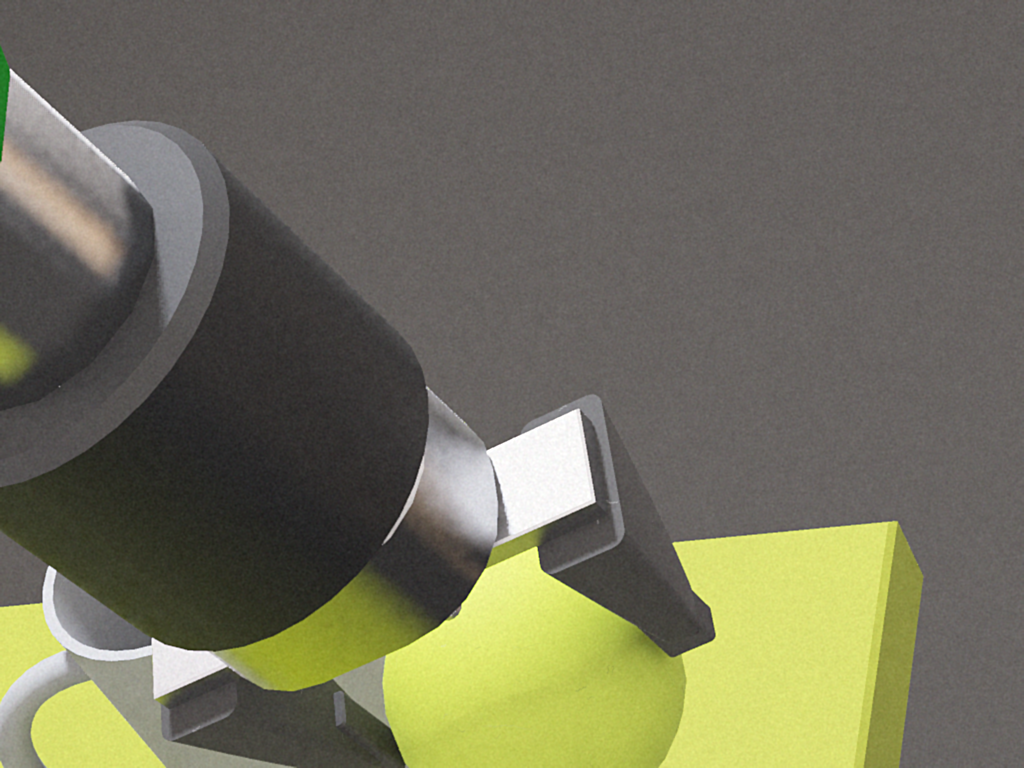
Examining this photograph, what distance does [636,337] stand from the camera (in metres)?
2.070

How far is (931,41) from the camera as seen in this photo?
217.2 centimetres

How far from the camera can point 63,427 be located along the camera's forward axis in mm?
401

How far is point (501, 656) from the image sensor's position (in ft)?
1.673

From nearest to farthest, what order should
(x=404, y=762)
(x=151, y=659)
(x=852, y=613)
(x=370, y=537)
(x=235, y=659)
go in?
(x=370, y=537) → (x=235, y=659) → (x=404, y=762) → (x=151, y=659) → (x=852, y=613)

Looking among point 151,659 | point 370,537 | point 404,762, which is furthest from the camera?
point 151,659

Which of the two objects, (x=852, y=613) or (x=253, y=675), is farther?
(x=852, y=613)

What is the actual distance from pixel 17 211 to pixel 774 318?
165.8 centimetres

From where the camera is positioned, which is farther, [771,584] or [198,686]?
[771,584]

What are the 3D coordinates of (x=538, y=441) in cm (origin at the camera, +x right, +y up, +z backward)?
(0.5, -1.1, -48.1)

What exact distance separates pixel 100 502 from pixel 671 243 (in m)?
1.737

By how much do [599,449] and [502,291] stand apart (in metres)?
1.698

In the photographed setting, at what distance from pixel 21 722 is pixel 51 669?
0.018 meters

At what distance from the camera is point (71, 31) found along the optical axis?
9.044 feet

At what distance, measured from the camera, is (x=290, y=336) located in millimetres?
419

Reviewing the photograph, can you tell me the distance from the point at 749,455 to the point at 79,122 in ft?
3.228

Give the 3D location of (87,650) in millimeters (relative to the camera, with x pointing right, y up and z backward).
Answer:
(-112, -70, -679)

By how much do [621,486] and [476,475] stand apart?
0.090ft

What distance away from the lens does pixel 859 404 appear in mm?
1921

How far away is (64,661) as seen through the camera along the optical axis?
2.300 feet

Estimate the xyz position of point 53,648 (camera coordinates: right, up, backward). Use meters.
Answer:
(-0.150, -0.087, -0.844)

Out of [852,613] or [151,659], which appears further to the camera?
[852,613]

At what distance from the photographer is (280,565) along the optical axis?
16.99 inches
